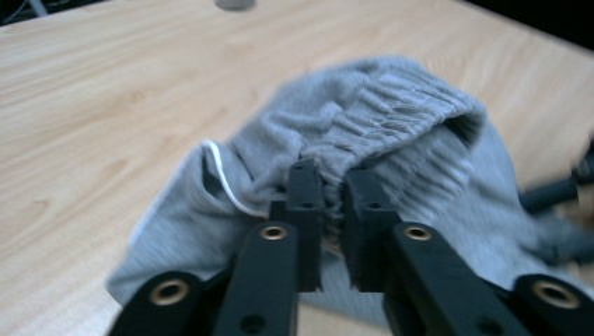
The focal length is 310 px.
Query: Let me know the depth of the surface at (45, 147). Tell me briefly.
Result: The distance from the camera to the surface at (45, 147) is 21.3 cm.
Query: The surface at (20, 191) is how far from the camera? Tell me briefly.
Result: Along the camera's viewing axis, the surface at (20, 191) is 19.1 cm out.
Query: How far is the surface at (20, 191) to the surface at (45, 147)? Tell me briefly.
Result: Between the surface at (20, 191) and the surface at (45, 147), the distance is 3.7 cm.
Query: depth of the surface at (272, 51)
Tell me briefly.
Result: The distance between the lens and the surface at (272, 51) is 31.0 cm.
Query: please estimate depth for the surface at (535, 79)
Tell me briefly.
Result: Measured from the camera, the surface at (535, 79) is 31.7 cm away.
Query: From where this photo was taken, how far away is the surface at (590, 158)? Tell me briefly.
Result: The surface at (590, 158) lies at roughly 18.3 cm from the camera.
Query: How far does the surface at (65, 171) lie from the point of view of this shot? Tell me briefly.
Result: Seen from the camera, the surface at (65, 171) lies at a depth of 20.2 cm.
